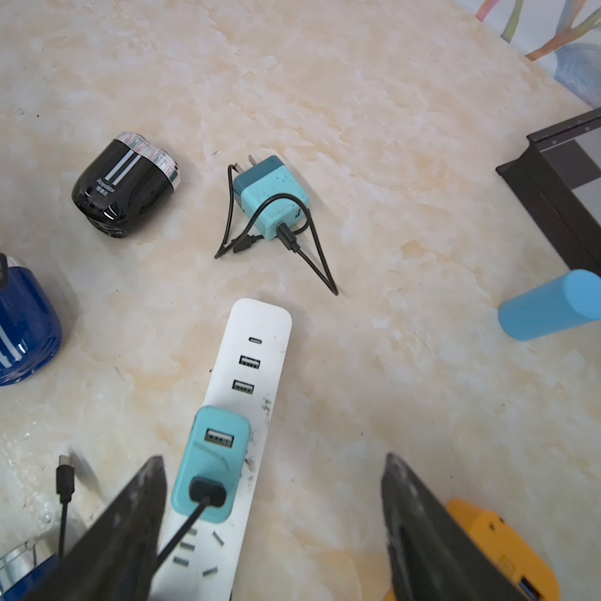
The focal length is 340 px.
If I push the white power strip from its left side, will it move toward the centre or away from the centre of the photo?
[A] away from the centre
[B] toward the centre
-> B
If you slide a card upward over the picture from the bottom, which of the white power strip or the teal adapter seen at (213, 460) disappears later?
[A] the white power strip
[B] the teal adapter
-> B
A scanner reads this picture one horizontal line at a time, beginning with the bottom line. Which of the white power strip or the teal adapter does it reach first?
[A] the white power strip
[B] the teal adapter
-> A
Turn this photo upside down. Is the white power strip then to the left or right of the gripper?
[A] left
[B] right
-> B
